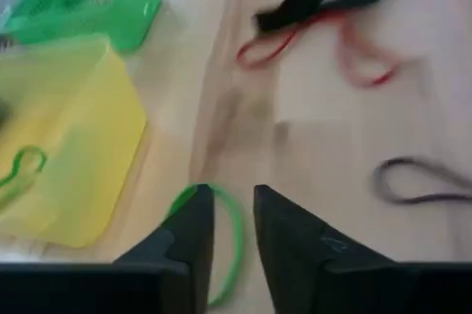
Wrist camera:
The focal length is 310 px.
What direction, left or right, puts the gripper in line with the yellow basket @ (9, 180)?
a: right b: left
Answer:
b
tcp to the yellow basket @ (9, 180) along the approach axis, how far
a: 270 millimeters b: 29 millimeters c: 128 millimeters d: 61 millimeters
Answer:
c
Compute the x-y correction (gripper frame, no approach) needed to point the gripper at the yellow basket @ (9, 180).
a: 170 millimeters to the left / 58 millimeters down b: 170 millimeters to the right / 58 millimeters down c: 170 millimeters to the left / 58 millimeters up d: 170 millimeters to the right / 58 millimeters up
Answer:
a
